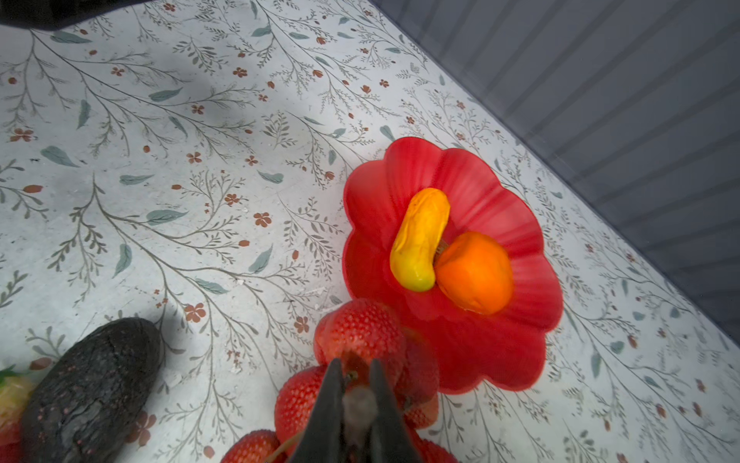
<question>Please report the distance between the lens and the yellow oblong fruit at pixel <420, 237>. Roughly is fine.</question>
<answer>The camera is 26 centimeters from the yellow oblong fruit at pixel <420, 237>.</answer>
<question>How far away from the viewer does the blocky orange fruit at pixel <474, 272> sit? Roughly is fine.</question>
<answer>The camera is 24 centimeters from the blocky orange fruit at pixel <474, 272>.</answer>
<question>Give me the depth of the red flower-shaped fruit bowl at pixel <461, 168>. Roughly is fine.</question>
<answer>Close to 33 centimeters.</answer>
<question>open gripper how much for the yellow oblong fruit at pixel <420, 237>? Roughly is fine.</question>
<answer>Probably around 4 centimeters.</answer>
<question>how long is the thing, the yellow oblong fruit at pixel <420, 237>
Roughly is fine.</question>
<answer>That's around 11 centimeters.</answer>
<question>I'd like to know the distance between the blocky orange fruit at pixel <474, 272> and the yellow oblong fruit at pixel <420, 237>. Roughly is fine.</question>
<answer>Just about 6 centimeters.</answer>
